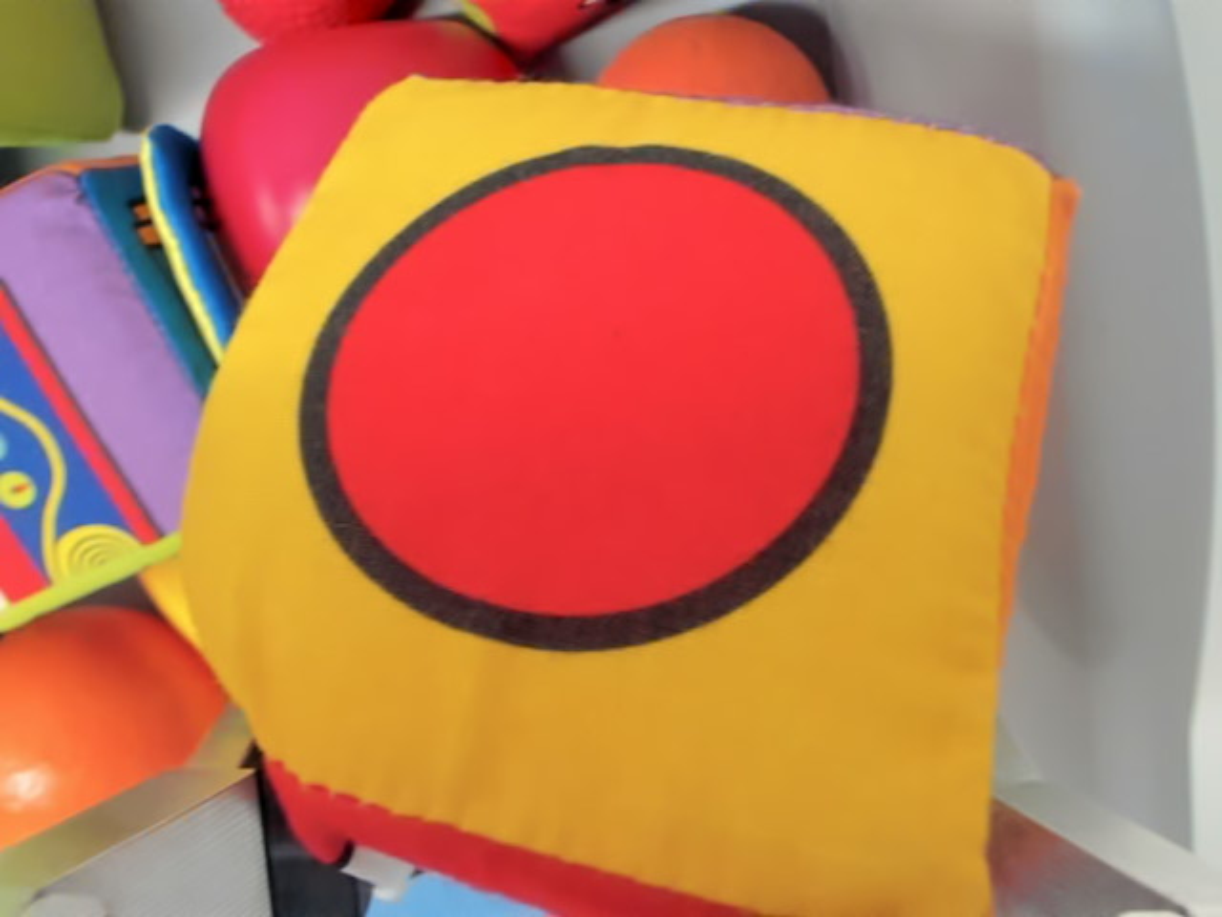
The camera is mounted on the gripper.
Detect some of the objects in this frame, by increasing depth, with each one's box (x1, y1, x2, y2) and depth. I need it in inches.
1. red plastic toy: [202, 21, 517, 288], 7.5 in
2. colorful fabric toy: [139, 126, 242, 361], 7.7 in
3. colorful fabric toy: [0, 159, 216, 630], 7.7 in
4. orange ball: [598, 13, 831, 105], 7.9 in
5. colorful fabric toy: [0, 0, 122, 147], 8.8 in
6. orange ball: [0, 608, 225, 848], 9.7 in

